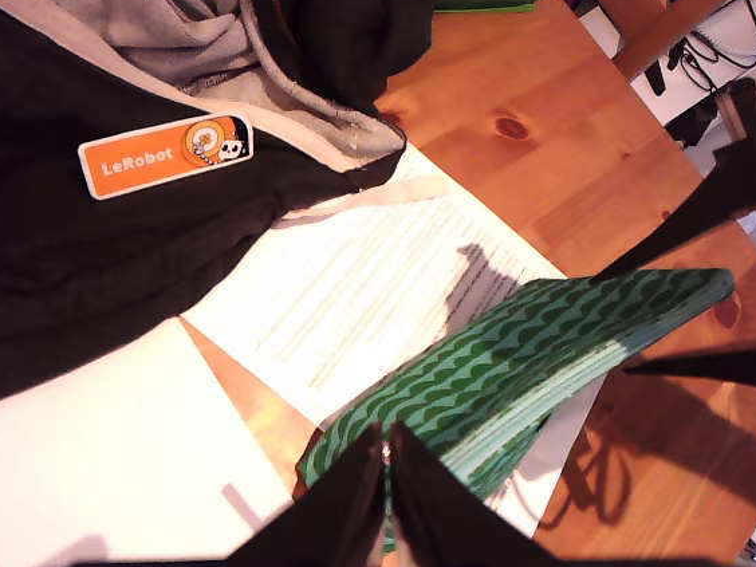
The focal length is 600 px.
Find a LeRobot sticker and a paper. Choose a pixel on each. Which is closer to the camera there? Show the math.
LeRobot sticker: at (137, 160), depth ≈ 34.6 cm
Paper: at (339, 295), depth ≈ 38.3 cm
Compare the depths: 34.6 < 38.3
Answer: LeRobot sticker
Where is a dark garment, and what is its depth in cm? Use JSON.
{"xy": [48, 275], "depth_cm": 31.1}
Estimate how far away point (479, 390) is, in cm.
30.5
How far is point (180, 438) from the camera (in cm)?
32.2
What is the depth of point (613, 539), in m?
0.393
